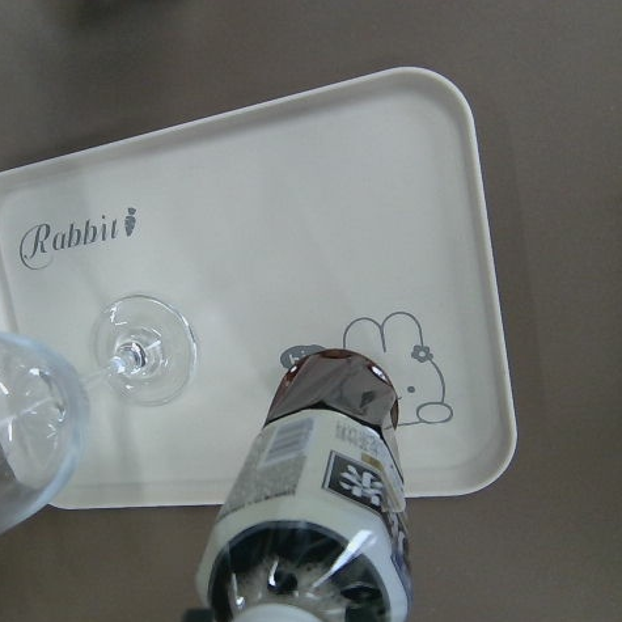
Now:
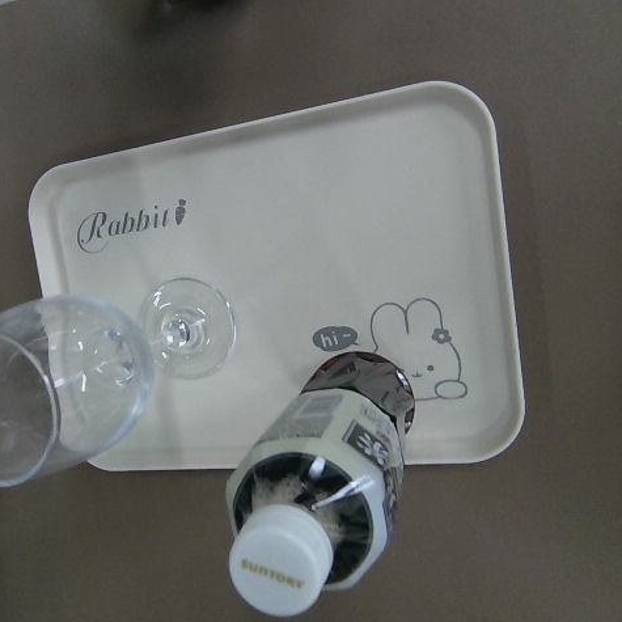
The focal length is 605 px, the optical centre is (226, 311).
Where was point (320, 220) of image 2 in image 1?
[283, 227]
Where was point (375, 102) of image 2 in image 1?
[339, 93]
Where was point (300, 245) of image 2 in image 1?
[263, 255]
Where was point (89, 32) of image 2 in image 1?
[21, 23]
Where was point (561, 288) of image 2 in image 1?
[553, 296]
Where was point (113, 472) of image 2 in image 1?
[73, 510]
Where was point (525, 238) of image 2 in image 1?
[512, 242]
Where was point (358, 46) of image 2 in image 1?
[318, 30]
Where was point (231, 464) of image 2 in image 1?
[201, 500]
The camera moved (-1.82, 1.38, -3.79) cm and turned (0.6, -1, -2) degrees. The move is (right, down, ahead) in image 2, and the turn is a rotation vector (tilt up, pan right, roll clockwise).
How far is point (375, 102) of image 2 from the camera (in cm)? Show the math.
Match in image 1: (339, 93)
Lens distortion: small
Without the rotation = (339, 93) rotated by (-0.6, 1, 2) degrees = (357, 104)
Parallax in x = 357 - 375 = -18 px
Pixels from centre = 357 - 226 = 131 px
Depth = (focal length * move right - pixels from centre * move ahead) / parallax = (605 * (-1.82) - 131 * (-3.79)) / (-18) = (-1101.1 - (-496.49)) / (-18) = -604.61 / (-18) = 33.6 cm
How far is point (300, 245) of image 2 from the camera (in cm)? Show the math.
Match in image 1: (263, 255)
Lens distortion: small
Without the rotation = (263, 255) rotated by (-0.6, 1, 2) degrees = (275, 263)
Parallax in x = 275 - 300 = -25 px
Pixels from centre = 275 - 226 = 49 px
Depth = (focal length * move right - pixels from centre * move ahead) / parallax = (605 * (-1.82) - 49 * (-3.79)) / (-25) = (-1101.1 - (-185.71)) / (-25) = -915.39 / (-25) = 36.6 cm
